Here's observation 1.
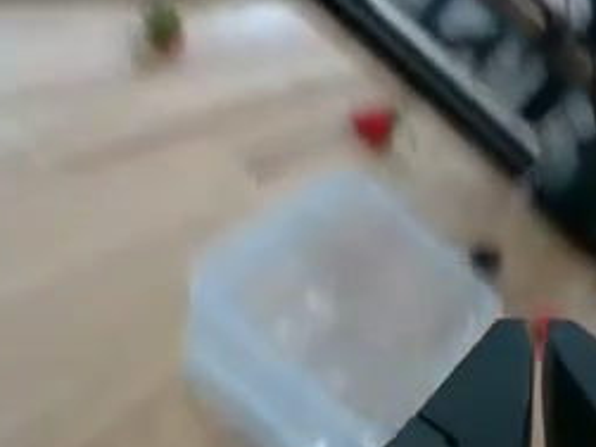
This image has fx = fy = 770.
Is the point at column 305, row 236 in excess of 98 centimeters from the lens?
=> No.
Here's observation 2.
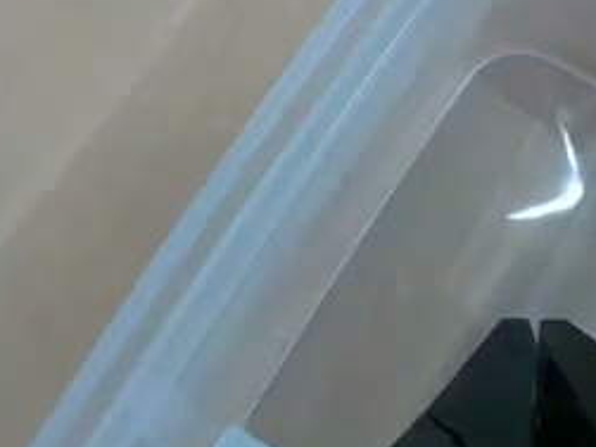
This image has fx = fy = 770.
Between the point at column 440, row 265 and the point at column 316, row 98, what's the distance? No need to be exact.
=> 6 centimeters.
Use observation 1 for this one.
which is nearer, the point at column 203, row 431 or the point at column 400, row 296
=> The point at column 203, row 431.
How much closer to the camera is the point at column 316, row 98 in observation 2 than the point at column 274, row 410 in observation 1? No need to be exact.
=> 18 centimeters.
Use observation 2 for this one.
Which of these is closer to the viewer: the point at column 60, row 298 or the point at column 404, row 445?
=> The point at column 404, row 445.
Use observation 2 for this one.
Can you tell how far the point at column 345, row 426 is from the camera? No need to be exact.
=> 17 centimeters.
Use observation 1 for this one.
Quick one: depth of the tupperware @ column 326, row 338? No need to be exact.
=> 40 centimeters.
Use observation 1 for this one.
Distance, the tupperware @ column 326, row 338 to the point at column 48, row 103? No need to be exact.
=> 18 centimeters.
